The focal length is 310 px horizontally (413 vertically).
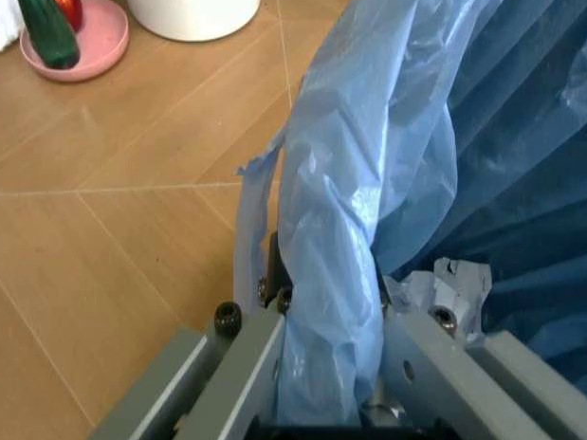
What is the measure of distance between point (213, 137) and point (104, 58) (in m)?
0.268

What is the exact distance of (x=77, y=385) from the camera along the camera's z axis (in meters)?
0.384

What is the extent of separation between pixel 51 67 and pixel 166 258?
1.378 ft

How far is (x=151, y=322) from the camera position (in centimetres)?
43.0

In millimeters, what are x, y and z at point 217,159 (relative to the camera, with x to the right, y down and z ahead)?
(-141, -84, 568)

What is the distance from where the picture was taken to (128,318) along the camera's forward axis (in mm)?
428

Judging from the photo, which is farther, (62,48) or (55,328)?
(62,48)

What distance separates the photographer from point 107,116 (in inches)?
22.89

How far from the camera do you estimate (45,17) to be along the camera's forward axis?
56.0 cm

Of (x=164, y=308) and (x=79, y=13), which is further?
(x=79, y=13)

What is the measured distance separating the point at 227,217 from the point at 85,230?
221mm

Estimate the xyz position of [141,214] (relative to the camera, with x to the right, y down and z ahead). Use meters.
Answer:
(-0.251, -0.006, 0.500)

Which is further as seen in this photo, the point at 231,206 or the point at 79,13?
the point at 79,13

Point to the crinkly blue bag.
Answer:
(339, 230)

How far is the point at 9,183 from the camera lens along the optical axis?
1.622 ft

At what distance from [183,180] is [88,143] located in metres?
0.187

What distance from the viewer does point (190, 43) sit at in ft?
2.301

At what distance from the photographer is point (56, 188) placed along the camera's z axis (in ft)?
1.646
